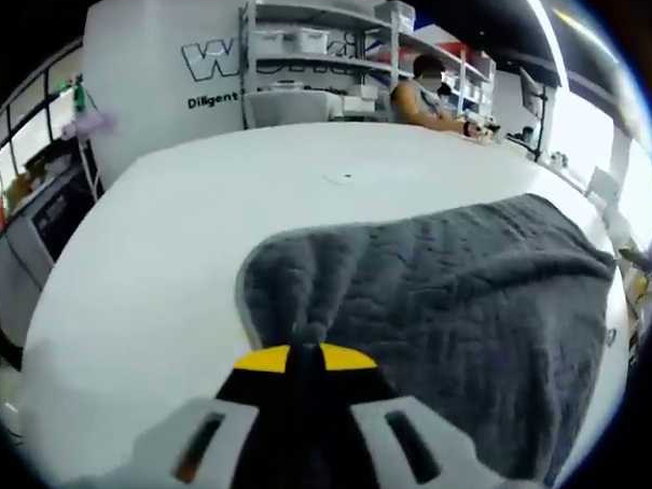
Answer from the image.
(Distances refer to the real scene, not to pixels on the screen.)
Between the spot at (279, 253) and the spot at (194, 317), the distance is 79 mm.
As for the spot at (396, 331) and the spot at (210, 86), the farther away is the spot at (210, 86).
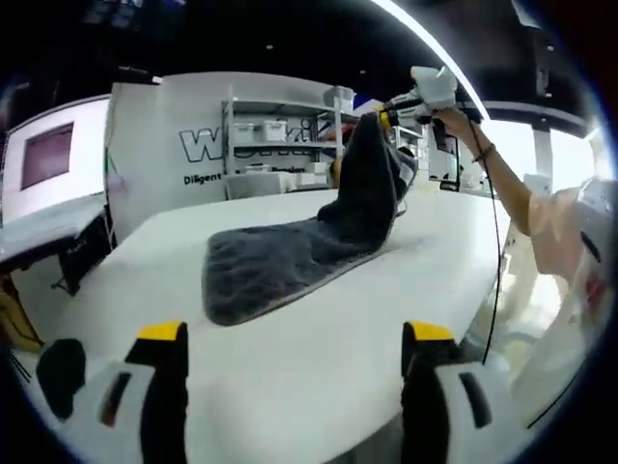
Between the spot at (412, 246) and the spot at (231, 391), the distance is 364 mm.
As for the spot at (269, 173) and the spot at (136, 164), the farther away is the spot at (136, 164).
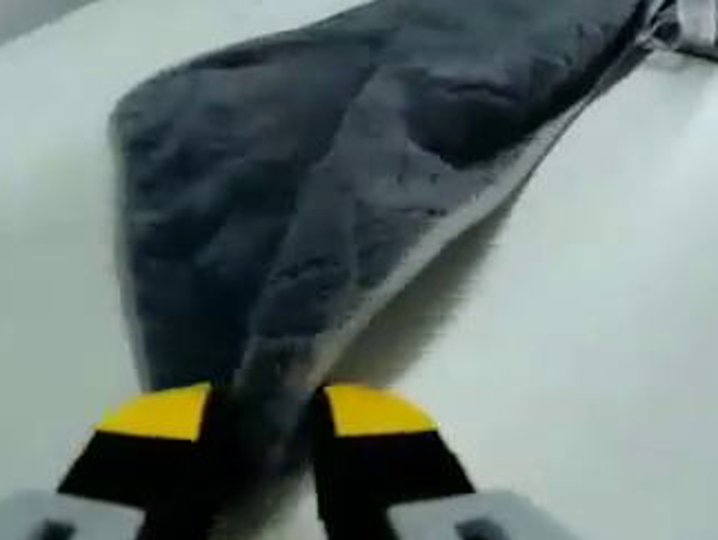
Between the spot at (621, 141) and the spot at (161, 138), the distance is 239 mm.
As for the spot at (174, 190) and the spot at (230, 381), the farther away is the spot at (174, 190).
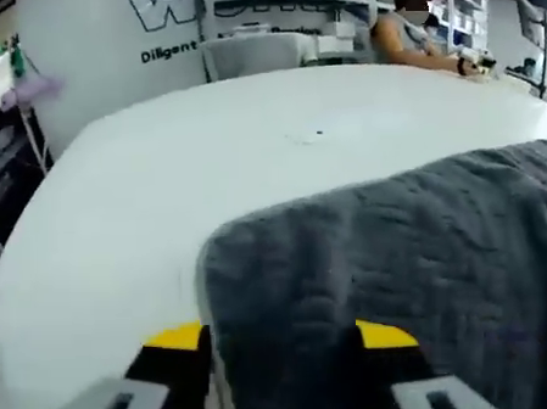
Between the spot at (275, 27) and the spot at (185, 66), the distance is 987 mm.
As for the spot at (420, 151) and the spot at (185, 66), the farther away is the spot at (185, 66).
